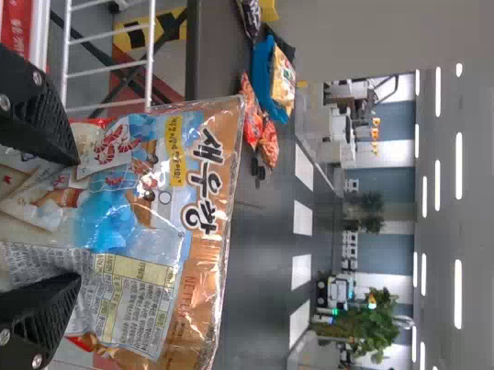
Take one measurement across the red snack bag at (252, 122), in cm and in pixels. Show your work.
Actual size ≈ 23.0 cm
Edges: (250, 82), (255, 150)
Size in the image = √((255 − 250)² + (150 − 82)²) = 68 px
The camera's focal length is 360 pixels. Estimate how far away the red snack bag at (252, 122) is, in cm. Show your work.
Distance from the camera = focal length × actual size / size in the image = 360 × 23.0 / 68 = 121.8 cm
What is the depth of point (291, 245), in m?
5.653
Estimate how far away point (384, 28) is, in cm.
150.1
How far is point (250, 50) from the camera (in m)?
1.291
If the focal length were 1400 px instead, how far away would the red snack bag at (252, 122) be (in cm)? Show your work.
Distance from the camera = focal length × actual size / size in the image = 1400 × 23.0 / 68 = 473.5 cm
